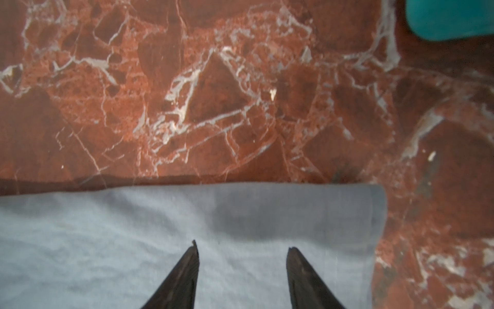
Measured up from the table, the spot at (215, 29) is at 0 mm.
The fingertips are 28 mm off the table.
